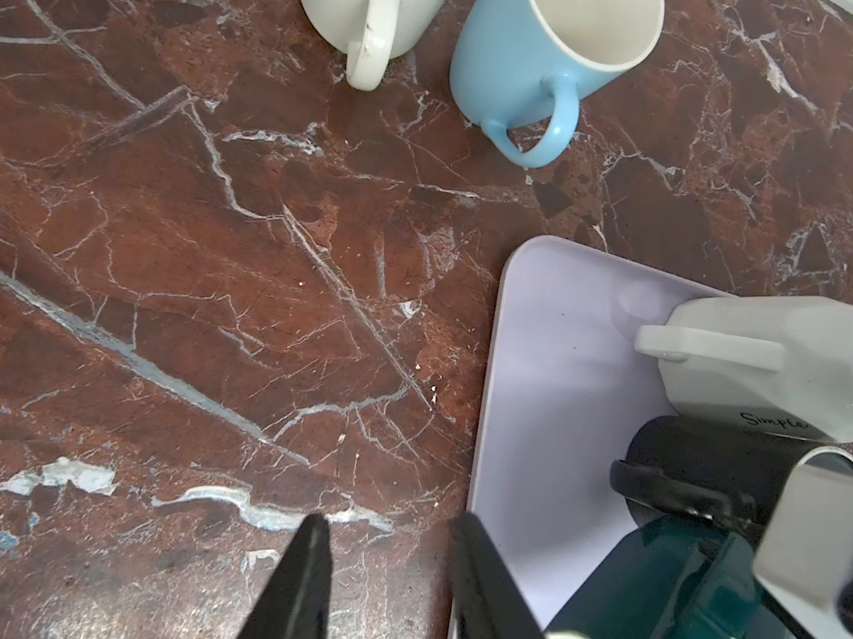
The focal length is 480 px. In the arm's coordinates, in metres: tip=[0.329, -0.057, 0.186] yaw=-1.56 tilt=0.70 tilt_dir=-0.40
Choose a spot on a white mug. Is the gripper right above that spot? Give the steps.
White mug: at (785, 374)
Going straight down, the gripper lands at: (280, 423)
Offset right in the picture ≈ 0.256 m
Offset up in the picture ≈ 0.022 m
Picture right, in the arm's axes = (cos(yaw), sin(yaw)) = (cos(-1.56), sin(-1.56)) = (0.011, -1.000)
Picture up, in the arm's axes = (-sin(yaw), cos(yaw)) = (1.000, 0.011)
Move = offset right × picture right + offset up × picture up = 0.256 × (0.011, -1.000) + 0.022 × (1.000, 0.011) = (0.025, -0.256) m
Goal = tip + move = (0.329, -0.057) + (0.025, -0.256) = (0.354, -0.313) m
Length of the move = √(0.025² + (-0.256)²) = 0.257 m
Lined up (within 0.02 m)? 0.257 ≥ 0.02, so no
